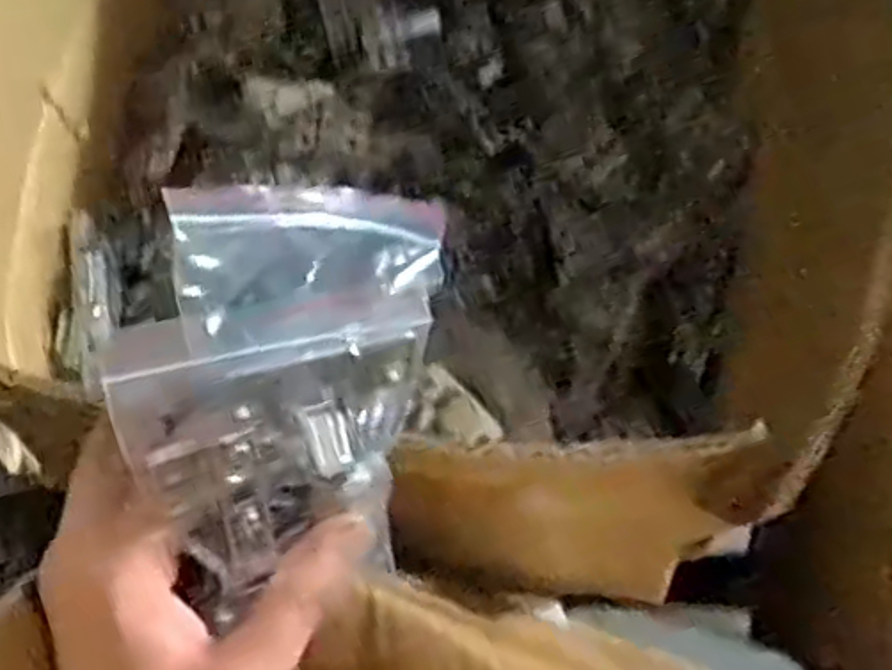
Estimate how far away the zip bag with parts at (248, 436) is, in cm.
33.8
